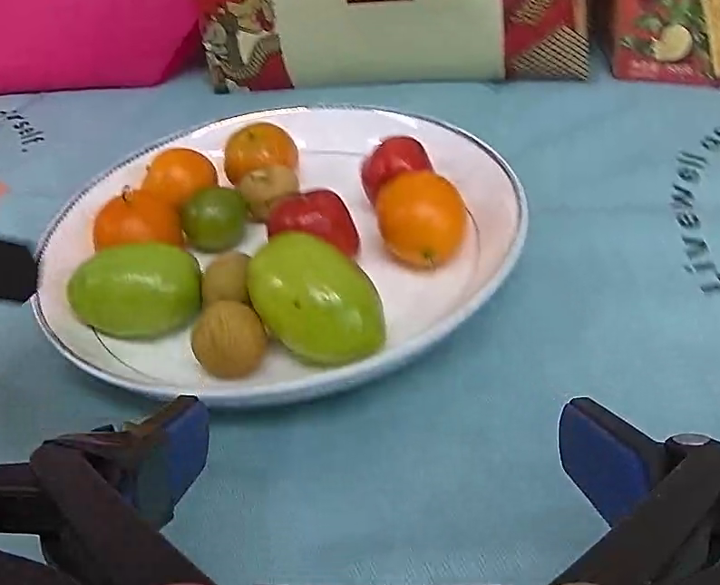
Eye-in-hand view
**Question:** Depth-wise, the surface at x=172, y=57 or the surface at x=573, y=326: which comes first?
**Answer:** the surface at x=573, y=326

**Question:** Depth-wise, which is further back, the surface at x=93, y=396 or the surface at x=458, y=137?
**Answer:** the surface at x=458, y=137

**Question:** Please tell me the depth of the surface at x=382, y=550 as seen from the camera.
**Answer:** 0.171 meters

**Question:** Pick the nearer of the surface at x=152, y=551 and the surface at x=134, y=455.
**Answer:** the surface at x=152, y=551

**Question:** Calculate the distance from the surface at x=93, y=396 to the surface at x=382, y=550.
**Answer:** 0.119 meters

